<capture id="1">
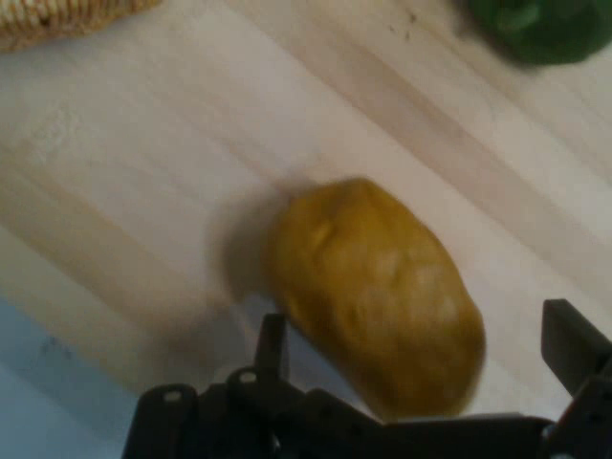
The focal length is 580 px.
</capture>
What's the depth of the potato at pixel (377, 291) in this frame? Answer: ~6.9in.
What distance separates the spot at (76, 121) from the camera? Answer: ~7.9in.
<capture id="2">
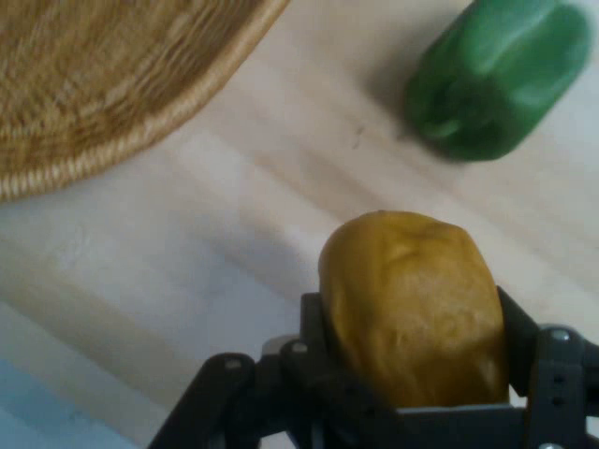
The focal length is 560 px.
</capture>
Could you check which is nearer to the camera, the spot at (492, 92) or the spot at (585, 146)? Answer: The spot at (492, 92).
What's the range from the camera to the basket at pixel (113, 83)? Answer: ~9.9in.
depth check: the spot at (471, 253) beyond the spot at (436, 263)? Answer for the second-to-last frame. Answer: Yes.
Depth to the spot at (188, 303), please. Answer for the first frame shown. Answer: ~8.2in.
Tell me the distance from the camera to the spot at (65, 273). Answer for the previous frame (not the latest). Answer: ~7.8in.
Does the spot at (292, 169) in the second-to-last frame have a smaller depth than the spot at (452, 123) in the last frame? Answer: Yes.
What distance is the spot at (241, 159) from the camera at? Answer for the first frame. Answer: ~8.4in.
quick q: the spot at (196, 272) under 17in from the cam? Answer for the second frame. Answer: Yes.
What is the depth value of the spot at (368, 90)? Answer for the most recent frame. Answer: ~11.0in.
